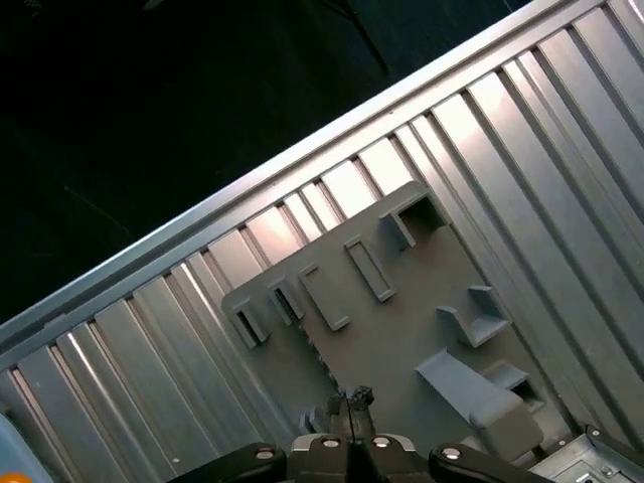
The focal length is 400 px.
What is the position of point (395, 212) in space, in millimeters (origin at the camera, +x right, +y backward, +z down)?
(60, -316, -27)

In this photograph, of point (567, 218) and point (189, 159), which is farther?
point (189, 159)

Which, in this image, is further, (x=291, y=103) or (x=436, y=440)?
(x=291, y=103)

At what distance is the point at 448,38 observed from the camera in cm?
111.8

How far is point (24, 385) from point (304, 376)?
249mm

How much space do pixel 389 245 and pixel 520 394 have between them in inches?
6.48

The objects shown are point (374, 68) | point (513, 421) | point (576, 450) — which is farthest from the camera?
point (374, 68)

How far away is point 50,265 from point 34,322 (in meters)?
0.93

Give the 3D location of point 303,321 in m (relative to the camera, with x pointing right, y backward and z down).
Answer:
(-0.015, -0.346, 0.064)

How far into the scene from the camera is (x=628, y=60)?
1.203ft

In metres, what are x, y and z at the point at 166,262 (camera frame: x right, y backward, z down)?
(-0.137, -0.355, 0.013)

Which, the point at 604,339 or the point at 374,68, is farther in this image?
the point at 374,68

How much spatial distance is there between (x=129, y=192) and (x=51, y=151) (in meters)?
0.25

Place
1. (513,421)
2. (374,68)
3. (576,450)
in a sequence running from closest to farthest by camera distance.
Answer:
(513,421)
(576,450)
(374,68)

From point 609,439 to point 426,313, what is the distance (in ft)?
0.58

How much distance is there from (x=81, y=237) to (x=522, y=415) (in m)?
1.21

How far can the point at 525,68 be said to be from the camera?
36.7 centimetres

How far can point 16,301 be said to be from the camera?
1.12 meters

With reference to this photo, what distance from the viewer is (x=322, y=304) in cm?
33.8

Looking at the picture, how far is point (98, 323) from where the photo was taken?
0.35m

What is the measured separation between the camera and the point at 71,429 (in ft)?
1.14

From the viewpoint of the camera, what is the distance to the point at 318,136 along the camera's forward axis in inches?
14.21

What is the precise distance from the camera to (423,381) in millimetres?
347
